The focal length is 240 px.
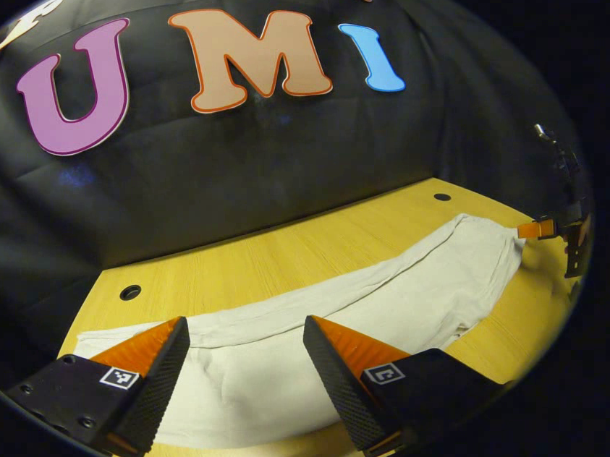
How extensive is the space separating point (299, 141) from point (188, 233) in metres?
0.34

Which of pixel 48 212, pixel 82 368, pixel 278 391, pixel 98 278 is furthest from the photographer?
pixel 98 278

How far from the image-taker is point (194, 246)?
480 millimetres

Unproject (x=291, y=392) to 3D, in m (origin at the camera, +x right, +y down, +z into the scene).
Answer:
(0.001, 0.190, 0.183)

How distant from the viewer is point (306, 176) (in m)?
0.52

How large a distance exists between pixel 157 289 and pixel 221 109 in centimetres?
41.4

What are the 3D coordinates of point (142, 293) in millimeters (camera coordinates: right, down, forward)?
(-298, 147, 344)

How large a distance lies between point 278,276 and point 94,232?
0.41m

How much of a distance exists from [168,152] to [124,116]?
124mm

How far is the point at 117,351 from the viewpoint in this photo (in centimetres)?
6.9

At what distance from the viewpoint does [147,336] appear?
9.2cm

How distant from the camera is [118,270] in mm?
406

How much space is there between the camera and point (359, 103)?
492mm

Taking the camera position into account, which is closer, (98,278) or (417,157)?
(98,278)

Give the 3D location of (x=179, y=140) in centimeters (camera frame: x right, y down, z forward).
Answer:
(-22.5, -19.0, 35.8)

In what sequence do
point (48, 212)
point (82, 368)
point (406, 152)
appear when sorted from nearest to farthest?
point (82, 368) → point (48, 212) → point (406, 152)

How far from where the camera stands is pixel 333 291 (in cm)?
33.4

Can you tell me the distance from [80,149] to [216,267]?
1.277 feet

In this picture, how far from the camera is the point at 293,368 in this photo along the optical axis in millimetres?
214

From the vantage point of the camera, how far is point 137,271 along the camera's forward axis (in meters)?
0.41

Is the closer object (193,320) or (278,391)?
(278,391)

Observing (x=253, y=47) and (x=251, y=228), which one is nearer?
(x=253, y=47)

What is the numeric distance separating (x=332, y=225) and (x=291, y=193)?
126mm
